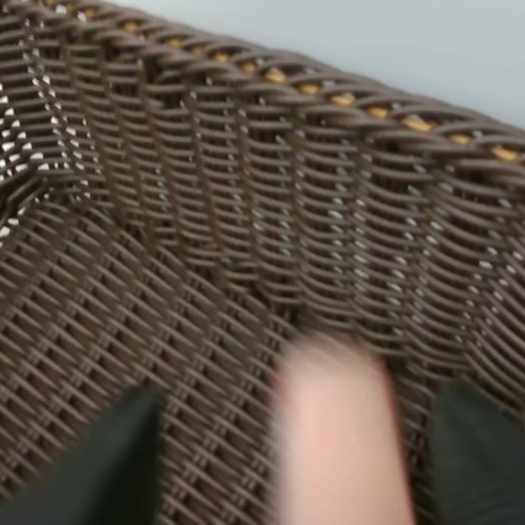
Question: Is the gap between the fingertips and the dark olive-brown basket at pixel (x=69, y=180) smaller than 90 mm? Yes or no?
Answer: no

